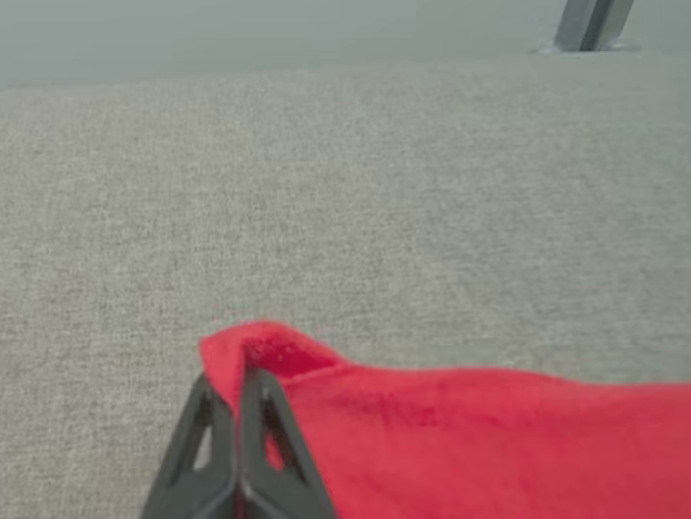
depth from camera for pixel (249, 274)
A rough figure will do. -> 7 inches
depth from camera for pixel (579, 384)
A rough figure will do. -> 6 inches
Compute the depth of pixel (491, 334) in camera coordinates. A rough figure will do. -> 6 inches
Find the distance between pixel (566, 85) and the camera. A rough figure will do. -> 11 inches
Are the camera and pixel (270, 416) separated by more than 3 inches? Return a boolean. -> True
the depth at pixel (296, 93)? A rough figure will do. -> 10 inches
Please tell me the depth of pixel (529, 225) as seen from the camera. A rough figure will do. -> 8 inches
